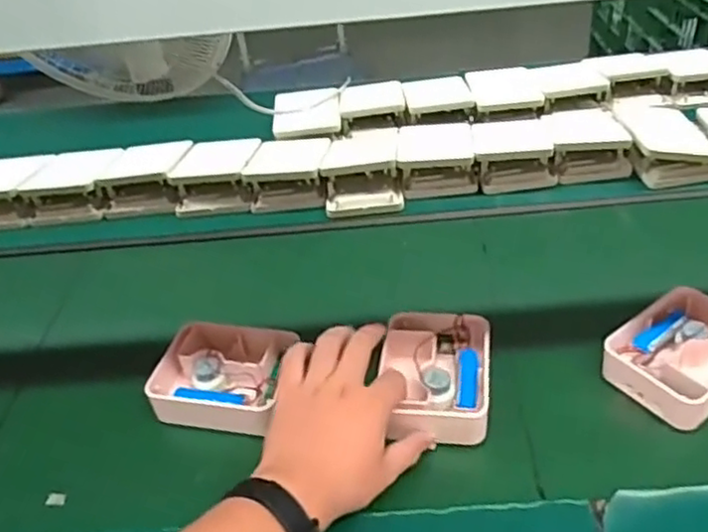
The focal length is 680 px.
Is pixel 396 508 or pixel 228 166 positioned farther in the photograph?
pixel 228 166

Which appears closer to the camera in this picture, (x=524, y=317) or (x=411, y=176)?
(x=524, y=317)

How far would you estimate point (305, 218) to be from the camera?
0.881 m

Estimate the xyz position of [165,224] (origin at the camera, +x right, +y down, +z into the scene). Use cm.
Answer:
(-25.4, -5.6, 92.6)

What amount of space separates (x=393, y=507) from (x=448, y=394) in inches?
4.58

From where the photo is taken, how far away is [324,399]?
1.768ft

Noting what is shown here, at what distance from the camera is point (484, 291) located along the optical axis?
823 millimetres

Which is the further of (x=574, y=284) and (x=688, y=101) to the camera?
(x=688, y=101)

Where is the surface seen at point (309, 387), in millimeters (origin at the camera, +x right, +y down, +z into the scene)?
(-36, 98, 557)

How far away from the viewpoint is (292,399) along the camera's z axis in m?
0.557

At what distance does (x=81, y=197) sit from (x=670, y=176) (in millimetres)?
769

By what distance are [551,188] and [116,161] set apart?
619 mm

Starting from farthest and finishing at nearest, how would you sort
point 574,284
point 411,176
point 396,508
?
1. point 411,176
2. point 574,284
3. point 396,508

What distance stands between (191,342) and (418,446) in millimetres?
256

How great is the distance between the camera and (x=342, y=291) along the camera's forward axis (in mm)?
904

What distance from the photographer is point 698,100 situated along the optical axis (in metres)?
0.995

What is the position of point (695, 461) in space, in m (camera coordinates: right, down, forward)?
(0.284, 0.162, 0.564)

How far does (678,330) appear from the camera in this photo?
0.637 metres

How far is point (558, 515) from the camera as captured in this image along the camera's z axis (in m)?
0.531

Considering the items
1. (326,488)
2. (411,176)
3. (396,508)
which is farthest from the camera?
(411,176)

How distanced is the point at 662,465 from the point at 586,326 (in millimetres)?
151

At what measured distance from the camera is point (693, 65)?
101.8 cm

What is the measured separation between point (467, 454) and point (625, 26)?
1.333m
